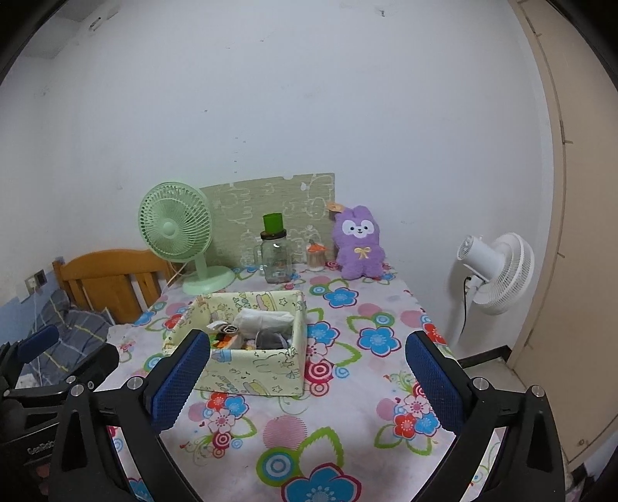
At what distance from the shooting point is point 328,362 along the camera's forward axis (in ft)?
1.209

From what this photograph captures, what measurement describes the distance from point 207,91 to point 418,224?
832 millimetres

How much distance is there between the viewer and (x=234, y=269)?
2.566 feet

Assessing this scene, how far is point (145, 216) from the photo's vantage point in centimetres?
49.6

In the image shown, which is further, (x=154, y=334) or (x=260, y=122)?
(x=260, y=122)

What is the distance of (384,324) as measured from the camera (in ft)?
1.460

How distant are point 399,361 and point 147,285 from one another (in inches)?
35.73

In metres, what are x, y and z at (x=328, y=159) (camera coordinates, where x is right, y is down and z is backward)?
(0.063, -0.315, -0.665)

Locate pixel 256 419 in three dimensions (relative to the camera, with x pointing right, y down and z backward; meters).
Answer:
(-0.069, 0.213, -0.272)

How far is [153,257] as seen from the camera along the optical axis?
73.9 centimetres

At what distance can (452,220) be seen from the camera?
726 millimetres

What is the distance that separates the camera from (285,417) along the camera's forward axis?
0.275 meters

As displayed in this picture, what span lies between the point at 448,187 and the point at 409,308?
49.0 cm

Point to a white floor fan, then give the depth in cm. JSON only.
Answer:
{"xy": [494, 270], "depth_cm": 58.2}

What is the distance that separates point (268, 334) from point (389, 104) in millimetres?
727

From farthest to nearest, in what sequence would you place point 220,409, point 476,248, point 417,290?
point 417,290 → point 476,248 → point 220,409

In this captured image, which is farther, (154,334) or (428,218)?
(428,218)

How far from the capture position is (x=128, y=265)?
2.488 ft
